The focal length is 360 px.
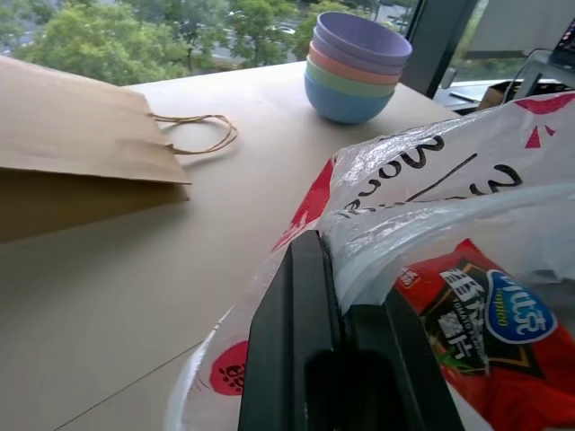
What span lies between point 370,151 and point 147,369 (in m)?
0.170

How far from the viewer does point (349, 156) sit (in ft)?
0.408

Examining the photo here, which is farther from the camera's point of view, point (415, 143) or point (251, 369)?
point (415, 143)

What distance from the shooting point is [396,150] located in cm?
11.2

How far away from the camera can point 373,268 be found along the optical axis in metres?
0.068

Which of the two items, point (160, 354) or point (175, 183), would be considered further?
point (175, 183)

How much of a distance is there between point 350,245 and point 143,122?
345 mm

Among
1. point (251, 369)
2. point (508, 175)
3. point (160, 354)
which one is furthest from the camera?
point (160, 354)

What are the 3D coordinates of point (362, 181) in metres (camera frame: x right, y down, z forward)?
(0.022, -0.011, 0.106)

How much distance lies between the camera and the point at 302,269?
7.2cm

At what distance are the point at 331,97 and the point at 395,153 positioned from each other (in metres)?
0.378

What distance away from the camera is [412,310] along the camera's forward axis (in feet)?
0.216

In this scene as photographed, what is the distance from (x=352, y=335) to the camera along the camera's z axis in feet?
0.201

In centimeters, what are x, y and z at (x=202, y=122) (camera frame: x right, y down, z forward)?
(-10.2, -11.4, 42.3)

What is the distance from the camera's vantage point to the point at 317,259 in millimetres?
74

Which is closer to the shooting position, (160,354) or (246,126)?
(160,354)

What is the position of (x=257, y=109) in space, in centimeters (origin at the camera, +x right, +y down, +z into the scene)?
(-4.1, -14.6, 47.7)

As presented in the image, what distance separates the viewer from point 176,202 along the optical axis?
1.009 ft

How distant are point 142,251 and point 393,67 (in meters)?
0.361

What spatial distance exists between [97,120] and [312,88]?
0.893 ft

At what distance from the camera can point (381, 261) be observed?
69 millimetres

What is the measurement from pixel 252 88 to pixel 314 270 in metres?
0.502

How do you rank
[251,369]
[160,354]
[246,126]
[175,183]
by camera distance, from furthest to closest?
[246,126] → [175,183] → [160,354] → [251,369]
